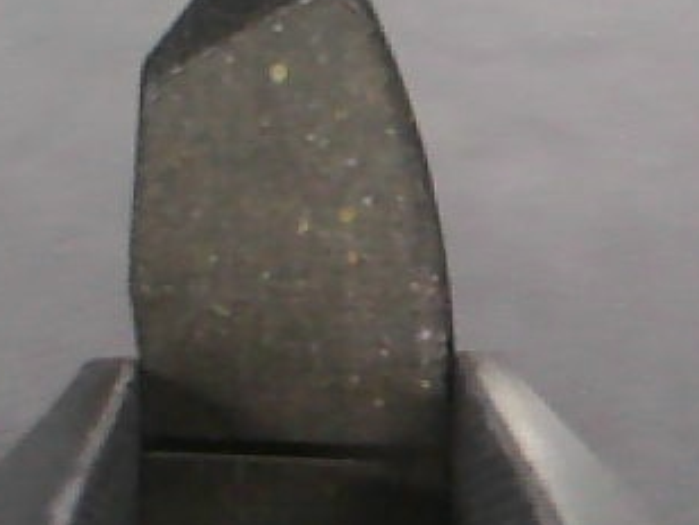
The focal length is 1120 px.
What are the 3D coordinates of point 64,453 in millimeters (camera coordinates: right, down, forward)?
(-26, 18, 104)

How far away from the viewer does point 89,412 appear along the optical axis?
0.11 metres

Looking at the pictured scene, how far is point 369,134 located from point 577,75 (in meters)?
0.47

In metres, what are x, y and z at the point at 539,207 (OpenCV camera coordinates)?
(0.082, -0.024, 0.490)

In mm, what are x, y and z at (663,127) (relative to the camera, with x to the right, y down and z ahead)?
(147, -64, 532)

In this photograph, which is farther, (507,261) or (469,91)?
(469,91)

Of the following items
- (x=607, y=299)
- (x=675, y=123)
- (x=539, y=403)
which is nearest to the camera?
(x=539, y=403)

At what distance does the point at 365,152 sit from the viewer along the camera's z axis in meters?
0.12

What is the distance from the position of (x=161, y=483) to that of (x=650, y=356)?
1.090 feet

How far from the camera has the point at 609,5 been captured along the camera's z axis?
24.22 inches

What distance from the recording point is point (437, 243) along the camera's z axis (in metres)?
0.12

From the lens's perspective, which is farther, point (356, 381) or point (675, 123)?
point (675, 123)

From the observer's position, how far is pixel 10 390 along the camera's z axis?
421mm

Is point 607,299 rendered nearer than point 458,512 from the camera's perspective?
No

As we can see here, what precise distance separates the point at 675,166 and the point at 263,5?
42.0 cm

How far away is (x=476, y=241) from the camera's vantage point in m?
0.47

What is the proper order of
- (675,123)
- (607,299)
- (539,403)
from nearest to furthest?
(539,403), (607,299), (675,123)

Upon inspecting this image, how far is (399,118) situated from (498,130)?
0.42m

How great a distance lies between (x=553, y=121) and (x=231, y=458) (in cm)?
43.8

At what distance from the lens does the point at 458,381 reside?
12.3cm

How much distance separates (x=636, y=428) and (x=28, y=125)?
0.32 meters

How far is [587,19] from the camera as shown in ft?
1.99

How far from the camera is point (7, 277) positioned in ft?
1.52
